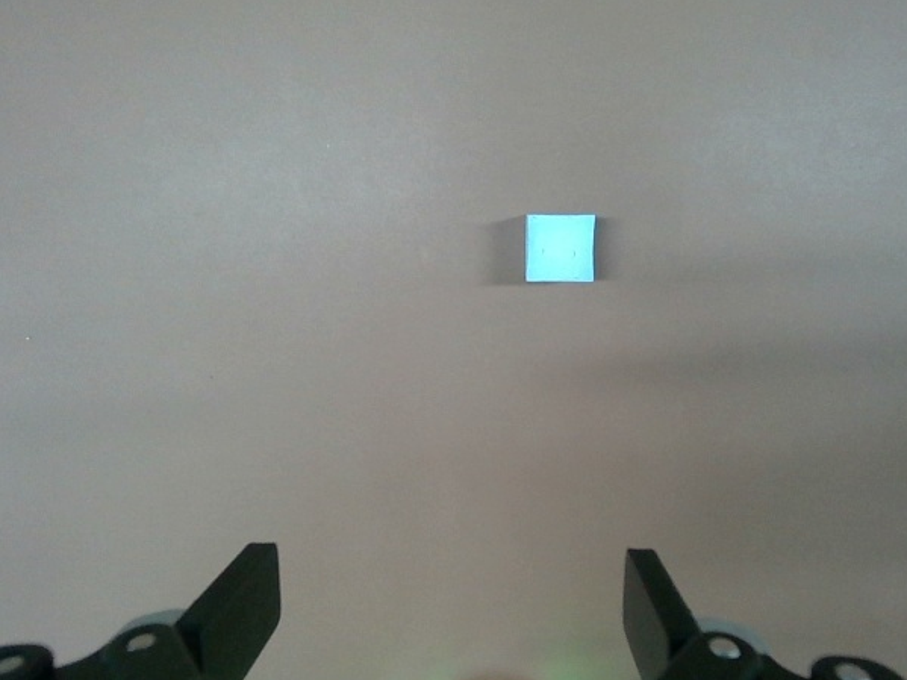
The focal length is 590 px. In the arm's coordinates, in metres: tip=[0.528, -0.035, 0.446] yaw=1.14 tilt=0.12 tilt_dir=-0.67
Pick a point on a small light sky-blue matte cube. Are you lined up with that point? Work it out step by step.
Small light sky-blue matte cube: at (556, 240)
Where the gripper would land: (491, 334)
Gap right in the picture ≈ 0.063 m
Gap up in the picture ≈ 0.094 m
Picture right, in the arm's axes = (cos(yaw), sin(yaw)) = (cos(1.14), sin(1.14)) = (0.418, 0.909)
Picture up, in the arm's axes = (-sin(yaw), cos(yaw)) = (-0.909, 0.418)
Move = gap right × picture right + gap up × picture up = 0.063 × (0.418, 0.909) + 0.094 × (-0.909, 0.418) = (-0.059, 0.097) m
New position = tip + move = (0.528, -0.035) + (-0.059, 0.097) = (0.469, 0.062) m
Distance to move = √((-0.059)² + 0.097²) = 0.114 m
Lined up (within 0.02 m)? 0.114 ≥ 0.02, so no
